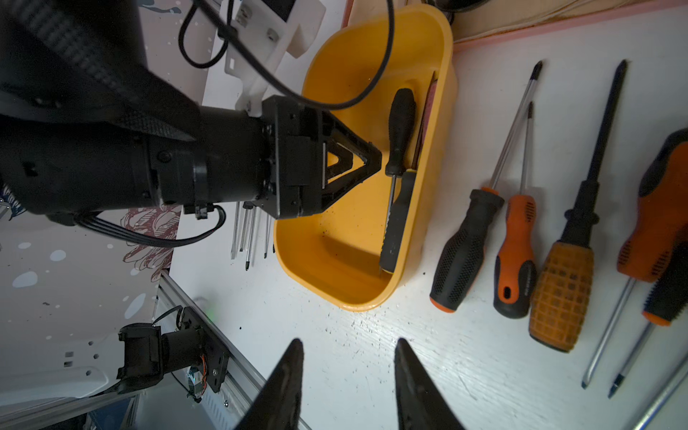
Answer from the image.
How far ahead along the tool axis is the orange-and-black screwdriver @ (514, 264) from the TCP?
0.08 metres forward.

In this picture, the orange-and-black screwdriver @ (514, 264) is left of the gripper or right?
Easy: right.

